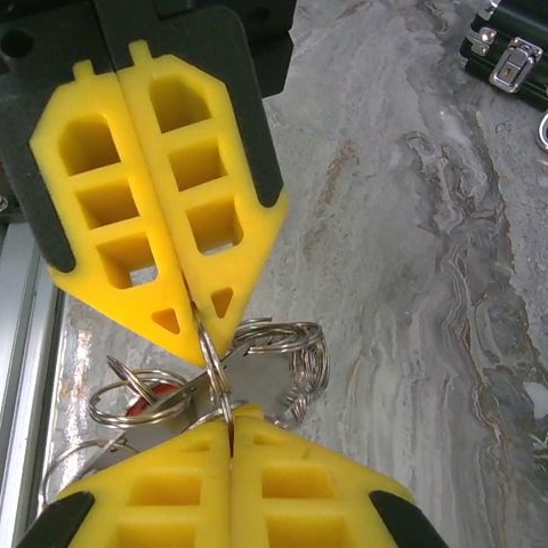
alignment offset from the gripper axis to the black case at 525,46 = right 23.9 cm / up 8.7 cm
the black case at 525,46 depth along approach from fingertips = 32.7 cm
